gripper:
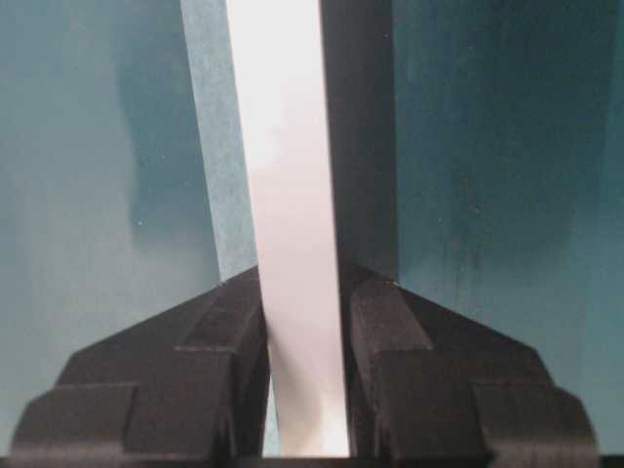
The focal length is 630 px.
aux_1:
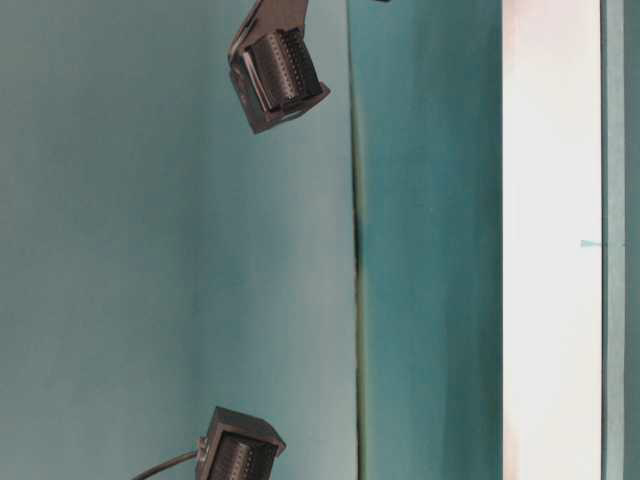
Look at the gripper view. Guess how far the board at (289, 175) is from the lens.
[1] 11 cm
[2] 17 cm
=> [1]
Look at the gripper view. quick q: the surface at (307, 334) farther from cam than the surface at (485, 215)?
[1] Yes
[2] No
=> [2]
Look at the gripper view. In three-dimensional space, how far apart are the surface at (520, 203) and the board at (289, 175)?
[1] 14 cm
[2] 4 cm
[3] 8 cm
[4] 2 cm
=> [3]
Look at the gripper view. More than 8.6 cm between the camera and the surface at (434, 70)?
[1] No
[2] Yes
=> [2]
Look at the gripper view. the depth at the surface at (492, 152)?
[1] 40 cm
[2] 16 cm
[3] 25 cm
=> [2]
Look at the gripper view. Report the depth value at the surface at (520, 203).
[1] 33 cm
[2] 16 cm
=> [2]
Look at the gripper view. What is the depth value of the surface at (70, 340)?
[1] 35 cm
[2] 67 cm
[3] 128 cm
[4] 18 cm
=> [4]
